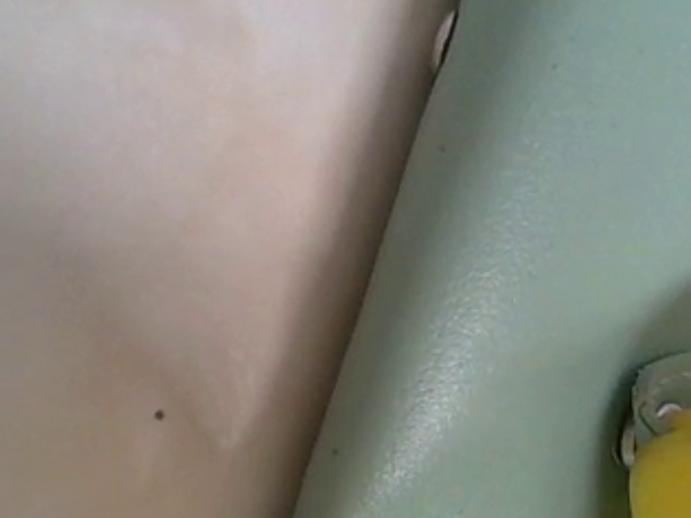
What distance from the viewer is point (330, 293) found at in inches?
3.52

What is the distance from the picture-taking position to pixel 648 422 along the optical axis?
3.91 inches

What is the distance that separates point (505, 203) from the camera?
84 millimetres

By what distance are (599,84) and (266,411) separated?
4.6cm

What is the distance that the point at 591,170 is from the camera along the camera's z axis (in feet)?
0.288

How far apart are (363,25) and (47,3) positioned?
31 millimetres

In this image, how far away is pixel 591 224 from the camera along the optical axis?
0.090m

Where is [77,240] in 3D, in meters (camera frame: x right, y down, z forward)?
(-0.022, -0.002, 0.070)

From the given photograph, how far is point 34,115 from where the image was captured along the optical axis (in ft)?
0.212

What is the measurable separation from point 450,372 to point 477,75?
29 millimetres

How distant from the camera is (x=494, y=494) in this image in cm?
9.5

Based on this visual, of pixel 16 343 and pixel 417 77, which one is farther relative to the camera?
pixel 417 77

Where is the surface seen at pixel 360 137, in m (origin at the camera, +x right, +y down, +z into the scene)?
(0.001, -0.012, 0.086)

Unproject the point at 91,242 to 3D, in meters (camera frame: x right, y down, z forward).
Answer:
(-0.021, -0.001, 0.071)

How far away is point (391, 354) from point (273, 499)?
0.072 ft

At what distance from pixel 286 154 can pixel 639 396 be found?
5.0 cm

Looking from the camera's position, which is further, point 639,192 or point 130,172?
point 639,192

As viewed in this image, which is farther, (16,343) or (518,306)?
(518,306)

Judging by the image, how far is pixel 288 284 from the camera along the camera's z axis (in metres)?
0.086

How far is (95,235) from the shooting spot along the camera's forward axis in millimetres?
71
